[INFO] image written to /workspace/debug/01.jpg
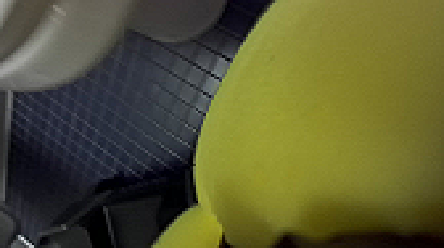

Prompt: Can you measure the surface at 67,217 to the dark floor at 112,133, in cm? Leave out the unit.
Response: 28.1

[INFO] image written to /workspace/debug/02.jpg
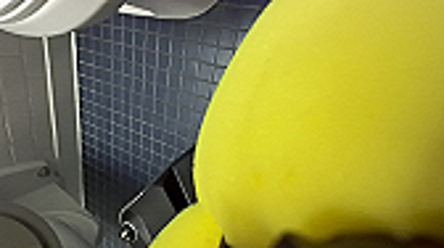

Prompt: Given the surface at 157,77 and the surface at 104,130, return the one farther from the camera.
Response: surface at 104,130

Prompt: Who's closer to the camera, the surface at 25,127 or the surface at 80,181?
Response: surface at 25,127

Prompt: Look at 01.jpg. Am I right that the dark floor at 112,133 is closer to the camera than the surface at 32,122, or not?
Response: Yes.

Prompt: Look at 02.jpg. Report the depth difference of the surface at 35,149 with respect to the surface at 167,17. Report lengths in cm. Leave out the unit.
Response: 25.4

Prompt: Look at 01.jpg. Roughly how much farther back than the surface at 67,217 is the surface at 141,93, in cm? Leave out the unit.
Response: 10.8

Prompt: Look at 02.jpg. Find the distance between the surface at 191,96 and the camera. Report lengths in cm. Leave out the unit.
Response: 74.7

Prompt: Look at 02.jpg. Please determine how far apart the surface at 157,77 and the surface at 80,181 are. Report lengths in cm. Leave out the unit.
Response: 75.5

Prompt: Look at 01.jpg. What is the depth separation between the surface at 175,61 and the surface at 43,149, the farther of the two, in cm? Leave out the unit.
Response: 30.7

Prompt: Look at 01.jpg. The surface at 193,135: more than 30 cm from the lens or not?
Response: Yes.

